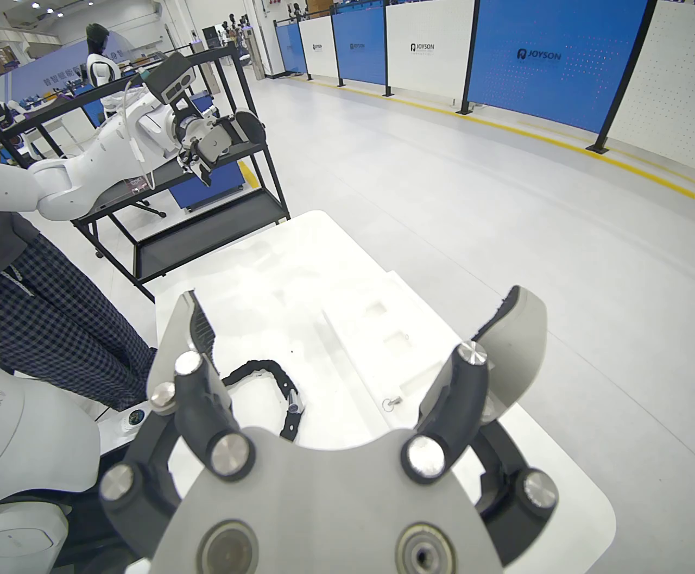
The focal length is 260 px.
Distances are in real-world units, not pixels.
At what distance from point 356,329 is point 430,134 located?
2.788 meters

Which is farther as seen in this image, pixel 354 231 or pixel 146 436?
pixel 354 231

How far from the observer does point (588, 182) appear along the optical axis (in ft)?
5.806

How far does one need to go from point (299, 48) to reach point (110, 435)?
5937 mm

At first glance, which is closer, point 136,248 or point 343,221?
point 136,248

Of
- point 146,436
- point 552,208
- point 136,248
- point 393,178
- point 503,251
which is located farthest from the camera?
point 393,178

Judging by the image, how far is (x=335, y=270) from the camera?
0.725 m

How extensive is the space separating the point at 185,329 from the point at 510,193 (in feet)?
7.333

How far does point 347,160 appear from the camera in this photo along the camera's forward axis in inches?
98.14

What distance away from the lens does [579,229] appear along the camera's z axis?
4.839 ft

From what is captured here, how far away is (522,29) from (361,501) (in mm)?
3537

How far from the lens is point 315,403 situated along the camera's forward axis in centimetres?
49.5

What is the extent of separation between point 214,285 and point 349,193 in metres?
1.573

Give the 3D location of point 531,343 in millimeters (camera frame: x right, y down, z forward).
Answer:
(64, 23, 82)

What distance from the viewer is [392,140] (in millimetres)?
2677

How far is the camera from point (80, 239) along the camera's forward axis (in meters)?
2.281

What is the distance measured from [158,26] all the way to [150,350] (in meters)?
6.437

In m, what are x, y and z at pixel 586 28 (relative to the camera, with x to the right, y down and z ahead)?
(2.037, -1.998, 1.785)

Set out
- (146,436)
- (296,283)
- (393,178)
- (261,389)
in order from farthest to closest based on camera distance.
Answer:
(393,178)
(296,283)
(261,389)
(146,436)

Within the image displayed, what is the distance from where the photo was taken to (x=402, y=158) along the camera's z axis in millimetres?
2376

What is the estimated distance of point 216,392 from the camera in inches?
3.16

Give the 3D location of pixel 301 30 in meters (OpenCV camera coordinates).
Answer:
(-0.600, -4.188, 4.235)

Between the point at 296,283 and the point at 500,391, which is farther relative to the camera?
the point at 296,283
